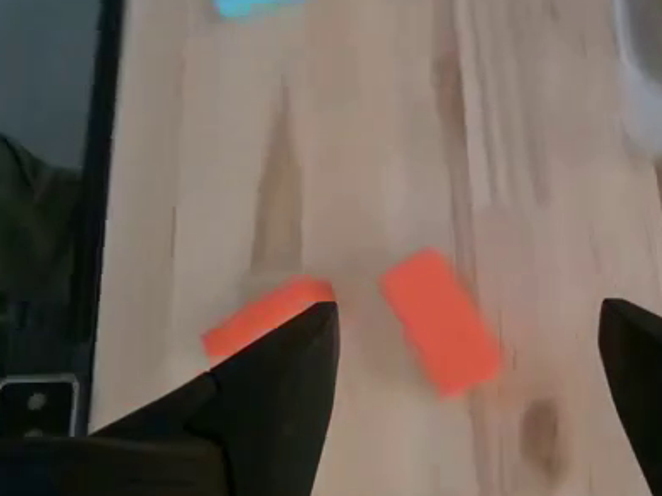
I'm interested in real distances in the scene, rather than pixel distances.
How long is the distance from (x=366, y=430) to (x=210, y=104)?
0.21 m

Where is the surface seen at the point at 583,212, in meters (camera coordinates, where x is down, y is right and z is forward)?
(-0.017, 0.120, 0.245)

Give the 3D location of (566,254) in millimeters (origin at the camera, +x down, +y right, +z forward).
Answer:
(3, 111, 245)

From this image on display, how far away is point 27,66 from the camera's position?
1819 mm

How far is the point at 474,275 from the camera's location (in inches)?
10.33

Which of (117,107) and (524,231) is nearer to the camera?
(524,231)

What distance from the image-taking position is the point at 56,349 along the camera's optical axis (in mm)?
338

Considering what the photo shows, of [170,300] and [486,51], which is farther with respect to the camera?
[170,300]

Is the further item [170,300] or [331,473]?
[170,300]

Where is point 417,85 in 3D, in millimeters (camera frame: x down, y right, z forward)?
(-89, 48, 295)

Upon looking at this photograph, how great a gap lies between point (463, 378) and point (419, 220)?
0.283 feet

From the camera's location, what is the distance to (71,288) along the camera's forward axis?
35.7 cm

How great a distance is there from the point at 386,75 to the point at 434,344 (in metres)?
0.15

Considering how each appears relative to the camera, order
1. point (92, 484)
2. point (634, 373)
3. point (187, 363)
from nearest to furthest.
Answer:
point (92, 484) < point (634, 373) < point (187, 363)

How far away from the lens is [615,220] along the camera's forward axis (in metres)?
0.24

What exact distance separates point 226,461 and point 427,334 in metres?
0.19

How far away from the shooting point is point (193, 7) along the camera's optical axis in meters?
0.38

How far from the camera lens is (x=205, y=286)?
1.073 ft

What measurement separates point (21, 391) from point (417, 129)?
244 millimetres

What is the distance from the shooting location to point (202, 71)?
0.36 meters

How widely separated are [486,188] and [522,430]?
116 millimetres

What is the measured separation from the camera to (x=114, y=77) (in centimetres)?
39.1

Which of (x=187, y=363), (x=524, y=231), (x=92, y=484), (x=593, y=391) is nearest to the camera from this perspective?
(x=92, y=484)
